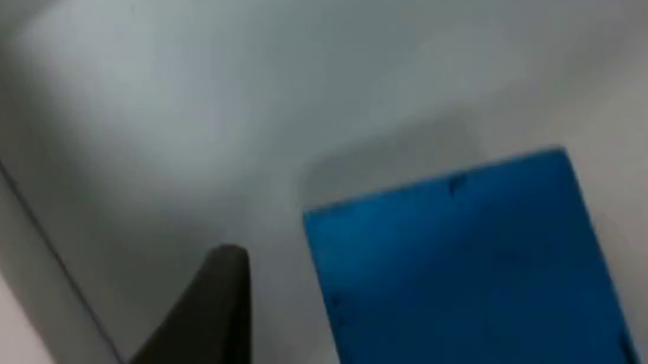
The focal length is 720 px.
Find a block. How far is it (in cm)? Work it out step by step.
Pixel: (470, 259)
Endpoints: (329, 323), (602, 254)
Size in the image = sqrt((602 - 329)^2 + (323 - 254)^2) = 282 px
True size ≈ 5.2 cm
Depth = focal length * true size / size in the image = 720 * 5.2 / 282 = 13.3 cm
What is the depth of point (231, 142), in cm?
18.5
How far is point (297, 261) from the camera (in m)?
0.18
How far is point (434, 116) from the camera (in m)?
0.19
